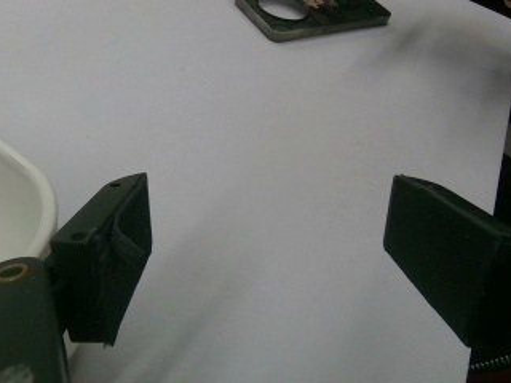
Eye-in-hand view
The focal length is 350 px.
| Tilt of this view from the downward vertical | 38° |
